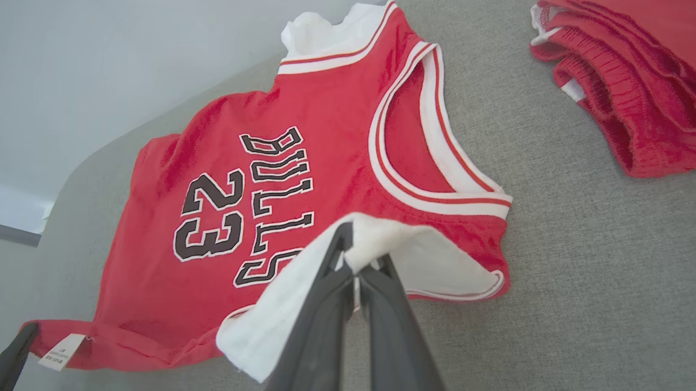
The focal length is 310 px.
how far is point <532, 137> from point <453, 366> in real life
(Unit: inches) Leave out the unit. 6.4
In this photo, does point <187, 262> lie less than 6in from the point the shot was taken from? No.
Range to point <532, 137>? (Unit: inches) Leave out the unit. 8.2
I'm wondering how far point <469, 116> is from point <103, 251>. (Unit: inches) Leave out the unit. 17.3
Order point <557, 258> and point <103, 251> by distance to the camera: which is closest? point <557, 258>
